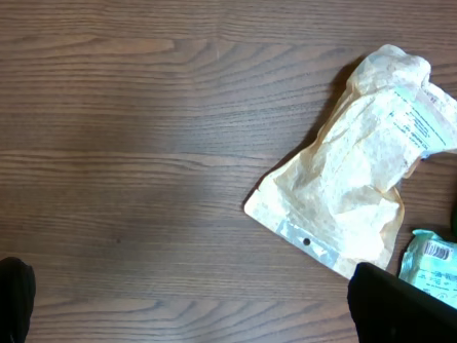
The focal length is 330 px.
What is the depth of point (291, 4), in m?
0.361
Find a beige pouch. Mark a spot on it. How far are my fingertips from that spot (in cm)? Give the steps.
Where the fingertips would meet: pixel (184, 277), depth ~ 9.5 cm
Beige pouch: pixel (327, 200), depth ~ 33.1 cm
Forward = object depth - fingertip depth = 33.1 - 9.5 = 23.6 cm
Right of the fingertips ~ 13.9 cm
Down from the fingertips ~ 0.8 cm
Total distance = sqrt(forward**2 + right**2 + down**2) = sqrt(23.6**2 + 13.9**2 + 0.8**2) = 27.4 cm
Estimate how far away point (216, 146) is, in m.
0.363
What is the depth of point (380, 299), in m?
0.081
